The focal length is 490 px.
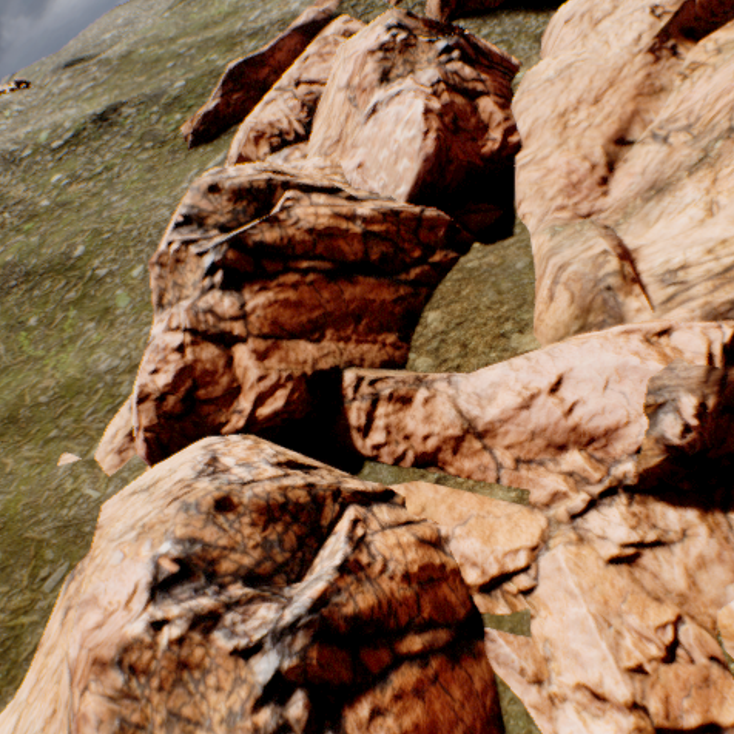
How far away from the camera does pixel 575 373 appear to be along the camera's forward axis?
1576cm

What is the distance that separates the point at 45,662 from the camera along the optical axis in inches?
647

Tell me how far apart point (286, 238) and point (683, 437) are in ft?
54.7

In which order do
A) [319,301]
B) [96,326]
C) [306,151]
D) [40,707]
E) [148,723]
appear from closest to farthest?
1. [148,723]
2. [40,707]
3. [319,301]
4. [96,326]
5. [306,151]

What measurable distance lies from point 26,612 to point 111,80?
57492 millimetres

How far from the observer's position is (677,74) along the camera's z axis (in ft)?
77.0

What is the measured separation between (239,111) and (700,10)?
33.3 metres

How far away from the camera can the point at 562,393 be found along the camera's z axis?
15.8 m

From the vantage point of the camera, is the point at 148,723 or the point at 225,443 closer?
the point at 148,723

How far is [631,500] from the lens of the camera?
13.7 m

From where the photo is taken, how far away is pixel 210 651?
10.7 metres

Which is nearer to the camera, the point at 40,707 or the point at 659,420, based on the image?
the point at 659,420

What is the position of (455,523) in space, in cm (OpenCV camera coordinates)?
(294, 519, 1563)

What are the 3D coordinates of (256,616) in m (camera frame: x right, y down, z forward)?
(-2.60, 5.95, 11.39)

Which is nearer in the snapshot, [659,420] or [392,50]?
[659,420]

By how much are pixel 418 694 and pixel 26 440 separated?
965 inches

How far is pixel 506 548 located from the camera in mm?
14437

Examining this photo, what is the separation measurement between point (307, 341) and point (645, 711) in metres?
16.0

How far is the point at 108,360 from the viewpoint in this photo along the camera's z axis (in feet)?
94.1

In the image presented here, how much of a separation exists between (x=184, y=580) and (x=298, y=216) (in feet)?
52.2

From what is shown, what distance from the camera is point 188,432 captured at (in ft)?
63.6

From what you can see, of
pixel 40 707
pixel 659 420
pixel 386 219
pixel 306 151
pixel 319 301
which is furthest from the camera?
pixel 306 151

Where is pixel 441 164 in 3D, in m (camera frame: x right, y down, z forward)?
(3.65, -9.50, 24.36)
